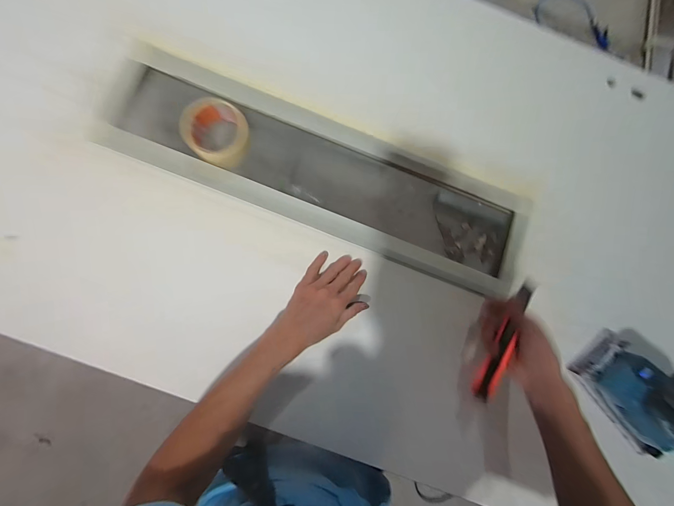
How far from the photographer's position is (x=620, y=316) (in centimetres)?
53.4

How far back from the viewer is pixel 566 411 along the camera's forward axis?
1.193 feet

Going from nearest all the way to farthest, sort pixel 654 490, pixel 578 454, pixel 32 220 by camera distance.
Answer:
pixel 578 454, pixel 32 220, pixel 654 490

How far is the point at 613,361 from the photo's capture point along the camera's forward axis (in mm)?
479

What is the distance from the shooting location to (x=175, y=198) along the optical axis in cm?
48.8

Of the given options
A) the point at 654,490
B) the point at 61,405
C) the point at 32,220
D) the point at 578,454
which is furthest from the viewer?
the point at 61,405

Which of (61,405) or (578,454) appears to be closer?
(578,454)

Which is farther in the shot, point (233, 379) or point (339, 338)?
point (339, 338)

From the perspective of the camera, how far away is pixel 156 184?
473mm

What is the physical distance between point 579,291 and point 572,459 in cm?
38.7

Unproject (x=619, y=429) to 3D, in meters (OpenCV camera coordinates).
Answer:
(0.492, 0.307, 0.498)

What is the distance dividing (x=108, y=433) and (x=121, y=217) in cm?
151.7

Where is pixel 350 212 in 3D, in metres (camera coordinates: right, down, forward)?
(0.065, -0.198, 1.410)

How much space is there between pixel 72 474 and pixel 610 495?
1970mm

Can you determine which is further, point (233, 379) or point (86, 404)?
point (86, 404)

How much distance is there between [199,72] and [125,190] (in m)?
0.240

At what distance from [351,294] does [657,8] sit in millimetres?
2609

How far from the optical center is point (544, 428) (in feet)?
1.236

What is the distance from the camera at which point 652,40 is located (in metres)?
1.621

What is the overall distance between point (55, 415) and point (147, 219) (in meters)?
1.442

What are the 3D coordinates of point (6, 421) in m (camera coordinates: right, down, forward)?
(-1.496, 0.761, 1.294)

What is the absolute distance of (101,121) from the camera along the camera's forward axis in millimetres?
461

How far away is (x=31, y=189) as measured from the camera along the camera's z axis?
1.435ft
